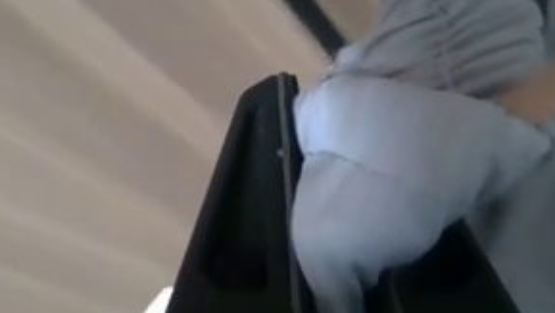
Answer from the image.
Question: Depth of pixel (39, 252) from the viewer?
(a) 0.320 metres
(b) 1.026 metres
(c) 0.573 metres
Answer: b

Question: What is the Euclidean distance between pixel (14, 95) and pixel (45, 148)?
(a) 0.041 metres
(b) 0.103 metres
(c) 0.026 metres
(d) 0.065 metres
Answer: b

Question: How far back from the lens is pixel (95, 114)?
(a) 0.486 metres
(b) 0.812 metres
(c) 1.357 metres
(d) 0.291 metres
Answer: b

